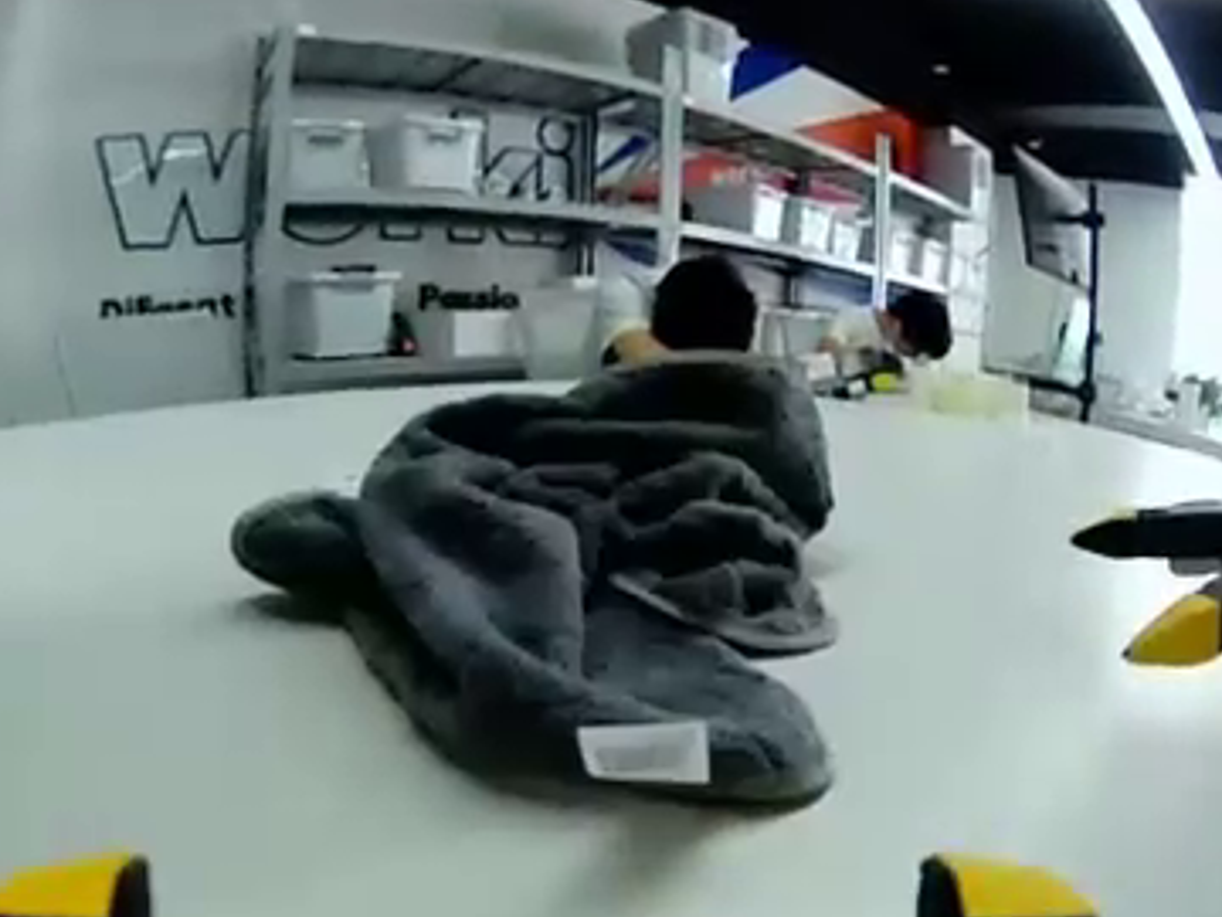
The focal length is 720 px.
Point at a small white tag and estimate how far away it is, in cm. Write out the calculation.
Pixel: (663, 752)
Opposite edges: (582, 752), (707, 752)
Size in the image = 707 - 582 = 125 px
Actual size ~ 3.2 cm
Depth = focal length * actual size / size in the image = 720 * 3.2 / 125 = 18.4 cm
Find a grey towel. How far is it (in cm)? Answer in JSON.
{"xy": [541, 565], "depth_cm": 28.4}
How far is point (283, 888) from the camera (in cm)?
16.9
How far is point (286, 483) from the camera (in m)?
0.577
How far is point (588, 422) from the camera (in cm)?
39.1
